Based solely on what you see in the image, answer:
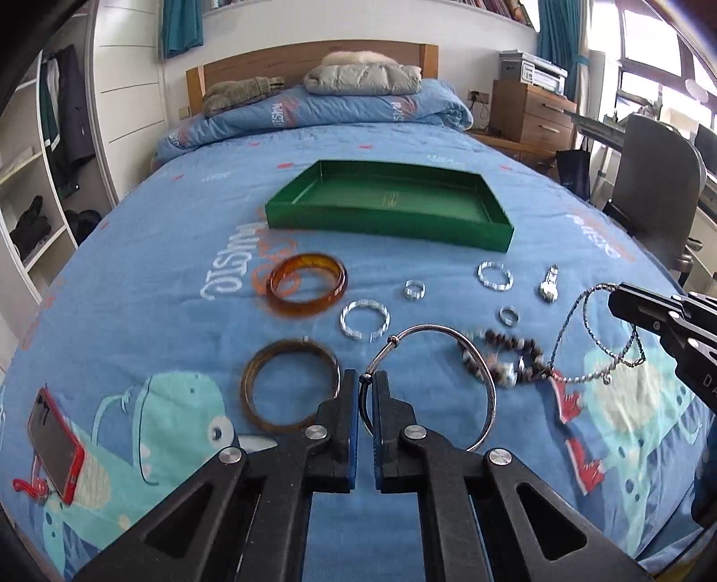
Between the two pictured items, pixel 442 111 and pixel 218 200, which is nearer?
pixel 218 200

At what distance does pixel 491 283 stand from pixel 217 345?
0.858 ft

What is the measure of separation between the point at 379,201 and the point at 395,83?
104.0 cm

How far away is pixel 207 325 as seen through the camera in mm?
220

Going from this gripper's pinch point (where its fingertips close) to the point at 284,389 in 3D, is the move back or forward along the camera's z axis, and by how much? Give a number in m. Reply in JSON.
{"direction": "forward", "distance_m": 0.054}

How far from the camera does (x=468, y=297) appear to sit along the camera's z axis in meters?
0.241

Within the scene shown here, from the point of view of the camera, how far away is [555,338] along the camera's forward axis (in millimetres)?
206

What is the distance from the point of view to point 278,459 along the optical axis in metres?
0.063

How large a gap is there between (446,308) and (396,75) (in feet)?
4.189

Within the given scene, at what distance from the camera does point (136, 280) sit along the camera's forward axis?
0.896 feet

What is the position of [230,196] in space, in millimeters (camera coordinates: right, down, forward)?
(-247, -198, 434)

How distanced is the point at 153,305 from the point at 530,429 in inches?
14.56

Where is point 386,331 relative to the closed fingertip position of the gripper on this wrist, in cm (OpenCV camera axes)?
(1.8, -1.4, 8.7)

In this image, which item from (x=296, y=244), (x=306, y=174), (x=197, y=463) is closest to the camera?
(x=197, y=463)

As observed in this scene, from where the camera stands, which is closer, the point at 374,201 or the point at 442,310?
the point at 442,310

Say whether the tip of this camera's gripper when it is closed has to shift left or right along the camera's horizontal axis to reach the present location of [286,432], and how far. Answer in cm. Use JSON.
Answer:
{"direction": "left", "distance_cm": 5.1}

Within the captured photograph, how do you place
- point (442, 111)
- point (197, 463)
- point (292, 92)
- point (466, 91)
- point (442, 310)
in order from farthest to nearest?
point (466, 91)
point (442, 111)
point (292, 92)
point (442, 310)
point (197, 463)

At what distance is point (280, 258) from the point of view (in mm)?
285

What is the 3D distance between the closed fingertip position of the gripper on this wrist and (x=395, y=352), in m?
0.077

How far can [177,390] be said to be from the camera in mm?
176

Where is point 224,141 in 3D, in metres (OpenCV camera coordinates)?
(-0.644, -0.750, 0.980)

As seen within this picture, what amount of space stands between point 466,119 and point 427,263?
1318 mm

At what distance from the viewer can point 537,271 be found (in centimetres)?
27.4

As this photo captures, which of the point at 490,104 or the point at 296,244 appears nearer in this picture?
the point at 296,244

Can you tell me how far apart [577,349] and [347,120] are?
1230mm

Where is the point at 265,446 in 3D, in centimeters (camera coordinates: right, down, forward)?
(-6.5, 9.3, 15.6)

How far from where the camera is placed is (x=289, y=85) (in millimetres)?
1102
